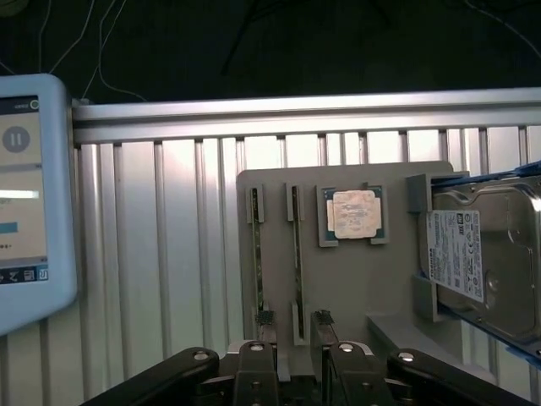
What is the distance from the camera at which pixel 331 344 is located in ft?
0.372

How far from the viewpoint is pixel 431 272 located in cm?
28.8

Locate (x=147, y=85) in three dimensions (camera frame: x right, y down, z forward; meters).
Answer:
(-0.433, -0.430, 1.174)

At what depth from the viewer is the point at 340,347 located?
0.109 meters

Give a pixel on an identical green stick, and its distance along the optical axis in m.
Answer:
(256, 253), 0.298 m

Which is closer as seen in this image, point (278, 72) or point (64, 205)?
point (64, 205)

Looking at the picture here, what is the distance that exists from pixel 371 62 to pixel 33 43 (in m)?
1.224

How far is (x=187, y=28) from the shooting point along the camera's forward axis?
1.179 meters

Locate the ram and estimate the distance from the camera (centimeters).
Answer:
(296,253), 30.7 centimeters

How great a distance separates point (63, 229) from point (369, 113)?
0.991 feet

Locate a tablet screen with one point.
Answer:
(24, 194)

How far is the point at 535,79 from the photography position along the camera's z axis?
1.185 m

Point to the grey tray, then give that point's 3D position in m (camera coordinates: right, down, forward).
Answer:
[355,288], at (0.081, 0.076, 0.314)

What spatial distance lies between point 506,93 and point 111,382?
0.481 metres

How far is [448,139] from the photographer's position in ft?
1.069

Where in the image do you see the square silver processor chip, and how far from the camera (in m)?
[353, 215], 0.302 m

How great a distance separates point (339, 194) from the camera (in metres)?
0.302

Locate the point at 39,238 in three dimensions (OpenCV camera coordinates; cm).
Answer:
(-20.1, 2.8, 28.7)

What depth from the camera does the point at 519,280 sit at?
0.187m

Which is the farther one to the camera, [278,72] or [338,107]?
[278,72]

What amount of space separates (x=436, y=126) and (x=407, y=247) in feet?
0.403

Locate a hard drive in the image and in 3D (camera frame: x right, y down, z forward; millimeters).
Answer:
(486,253), at (141, 30, 214)

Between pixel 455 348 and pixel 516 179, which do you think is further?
pixel 455 348
